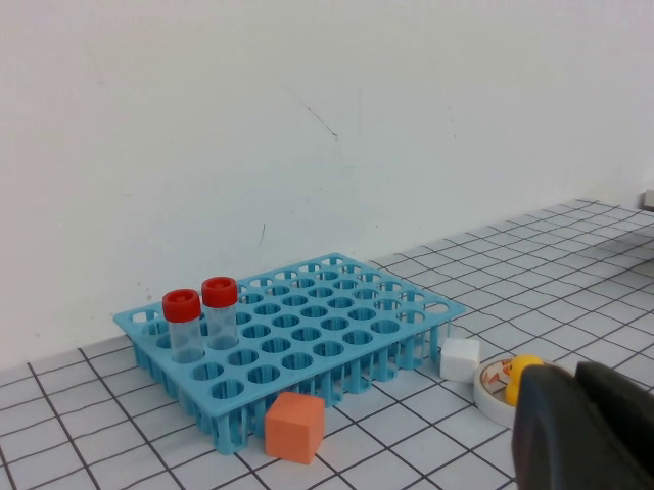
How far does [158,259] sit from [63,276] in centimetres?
9.8

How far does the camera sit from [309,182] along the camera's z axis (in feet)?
2.556

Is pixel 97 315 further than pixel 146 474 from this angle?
Yes

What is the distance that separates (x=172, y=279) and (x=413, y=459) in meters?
0.349

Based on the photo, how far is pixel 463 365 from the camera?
587mm

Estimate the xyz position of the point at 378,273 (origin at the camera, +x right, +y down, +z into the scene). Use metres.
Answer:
(0.057, 0.026, 0.730)

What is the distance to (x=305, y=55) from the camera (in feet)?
2.353

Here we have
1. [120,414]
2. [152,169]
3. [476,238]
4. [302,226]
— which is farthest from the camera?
[476,238]

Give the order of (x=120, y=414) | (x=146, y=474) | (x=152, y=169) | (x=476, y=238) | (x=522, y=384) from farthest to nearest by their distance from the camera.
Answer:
(x=476, y=238) > (x=152, y=169) > (x=120, y=414) > (x=146, y=474) > (x=522, y=384)

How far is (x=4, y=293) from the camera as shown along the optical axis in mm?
590

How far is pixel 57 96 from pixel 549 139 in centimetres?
82.8

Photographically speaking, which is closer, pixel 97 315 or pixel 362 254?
pixel 97 315

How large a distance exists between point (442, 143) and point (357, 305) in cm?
39.1

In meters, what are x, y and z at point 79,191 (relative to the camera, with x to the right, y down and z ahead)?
(-0.242, -0.058, 0.605)

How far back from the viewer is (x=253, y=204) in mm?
737

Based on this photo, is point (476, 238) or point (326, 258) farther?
point (476, 238)

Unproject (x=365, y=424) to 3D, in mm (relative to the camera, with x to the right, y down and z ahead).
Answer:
(30, 147, 527)

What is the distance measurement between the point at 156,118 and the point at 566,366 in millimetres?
479

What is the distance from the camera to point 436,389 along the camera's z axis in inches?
22.88

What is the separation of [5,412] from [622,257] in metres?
0.839

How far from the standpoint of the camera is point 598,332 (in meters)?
0.698

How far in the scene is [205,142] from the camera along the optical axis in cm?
67.2

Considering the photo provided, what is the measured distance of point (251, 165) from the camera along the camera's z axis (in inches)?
28.26
